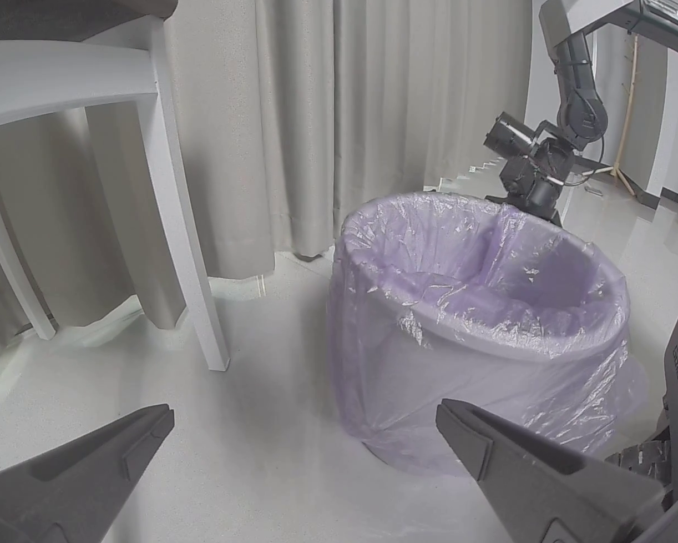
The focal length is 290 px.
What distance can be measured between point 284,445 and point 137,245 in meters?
0.322

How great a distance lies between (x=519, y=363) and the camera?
136 millimetres

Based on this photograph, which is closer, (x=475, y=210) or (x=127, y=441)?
(x=127, y=441)

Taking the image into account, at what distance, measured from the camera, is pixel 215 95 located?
367 mm

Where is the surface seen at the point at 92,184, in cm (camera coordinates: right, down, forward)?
(-37.3, -13.4, 32.9)

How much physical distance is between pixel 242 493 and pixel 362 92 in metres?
0.791

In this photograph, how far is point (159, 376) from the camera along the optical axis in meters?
0.354

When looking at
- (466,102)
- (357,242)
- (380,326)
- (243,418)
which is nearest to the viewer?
(380,326)

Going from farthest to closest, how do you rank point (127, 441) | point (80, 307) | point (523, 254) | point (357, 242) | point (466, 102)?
point (466, 102), point (80, 307), point (523, 254), point (357, 242), point (127, 441)

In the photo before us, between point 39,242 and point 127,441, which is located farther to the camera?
point 39,242

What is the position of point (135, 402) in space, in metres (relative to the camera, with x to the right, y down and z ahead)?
(-0.271, 0.183, 0.311)

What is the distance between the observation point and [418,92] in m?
0.783

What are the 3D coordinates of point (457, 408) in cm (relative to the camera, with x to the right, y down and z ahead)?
(4.0, 4.4, 8.7)

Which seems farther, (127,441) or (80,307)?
(80,307)

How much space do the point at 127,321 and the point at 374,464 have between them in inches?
18.59

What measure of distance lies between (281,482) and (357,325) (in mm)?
215

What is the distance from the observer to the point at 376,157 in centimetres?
74.1

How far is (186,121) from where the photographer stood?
1.240ft

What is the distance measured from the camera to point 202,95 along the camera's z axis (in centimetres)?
36.3

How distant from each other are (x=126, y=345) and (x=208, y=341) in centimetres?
19.7

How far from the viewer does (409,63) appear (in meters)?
0.726

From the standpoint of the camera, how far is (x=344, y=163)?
586 mm

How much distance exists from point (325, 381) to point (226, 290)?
0.933 feet
